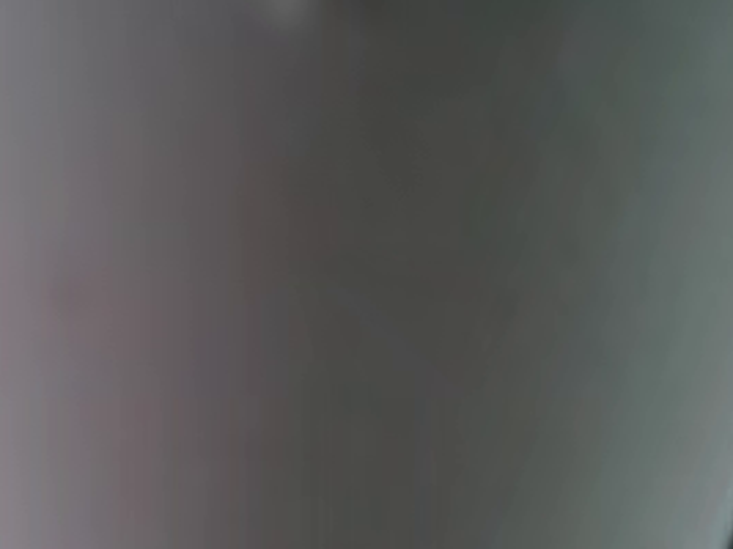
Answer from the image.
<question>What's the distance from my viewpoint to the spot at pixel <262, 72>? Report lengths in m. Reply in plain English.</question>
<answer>It's about 0.041 m away.</answer>
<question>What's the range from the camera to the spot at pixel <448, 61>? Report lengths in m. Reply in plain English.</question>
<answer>0.041 m or so.</answer>
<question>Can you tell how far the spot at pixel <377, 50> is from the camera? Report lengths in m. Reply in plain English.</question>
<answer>The camera is 0.040 m from the spot at pixel <377, 50>.</answer>
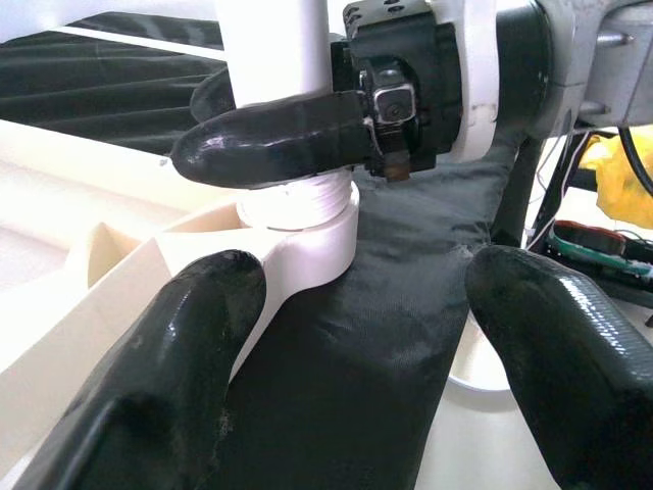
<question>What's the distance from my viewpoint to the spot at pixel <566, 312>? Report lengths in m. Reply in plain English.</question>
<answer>It's about 0.067 m away.</answer>
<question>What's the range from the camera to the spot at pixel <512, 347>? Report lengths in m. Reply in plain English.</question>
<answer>0.079 m or so.</answer>
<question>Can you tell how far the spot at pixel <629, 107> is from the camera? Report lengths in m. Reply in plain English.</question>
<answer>The camera is 0.133 m from the spot at pixel <629, 107>.</answer>
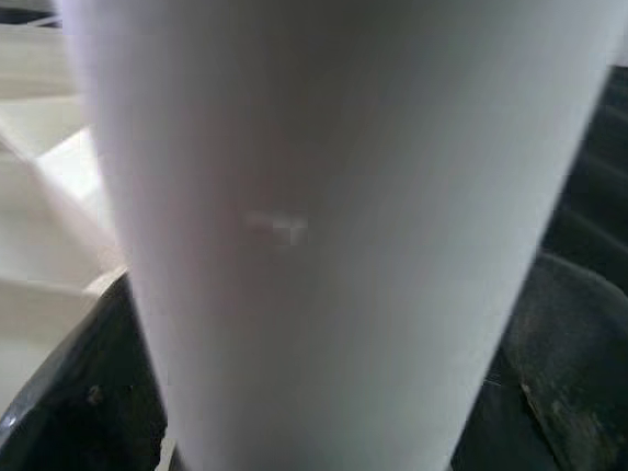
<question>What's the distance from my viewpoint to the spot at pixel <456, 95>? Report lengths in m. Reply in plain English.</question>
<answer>It's about 0.048 m away.</answer>
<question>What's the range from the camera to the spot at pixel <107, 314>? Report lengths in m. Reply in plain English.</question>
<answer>0.066 m or so.</answer>
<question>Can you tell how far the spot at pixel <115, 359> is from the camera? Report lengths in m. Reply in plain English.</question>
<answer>The camera is 0.062 m from the spot at pixel <115, 359>.</answer>
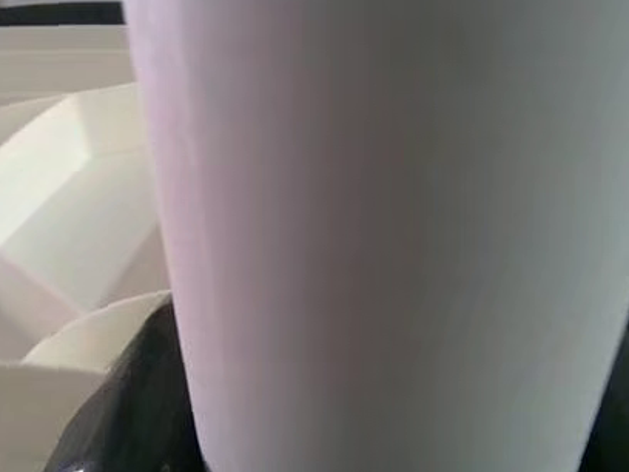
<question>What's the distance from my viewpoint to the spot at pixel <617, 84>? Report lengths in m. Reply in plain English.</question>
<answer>It's about 0.043 m away.</answer>
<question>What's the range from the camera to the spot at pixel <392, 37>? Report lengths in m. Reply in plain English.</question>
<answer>0.040 m or so.</answer>
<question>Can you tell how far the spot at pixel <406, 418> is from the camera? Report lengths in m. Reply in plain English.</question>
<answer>The camera is 0.051 m from the spot at pixel <406, 418>.</answer>
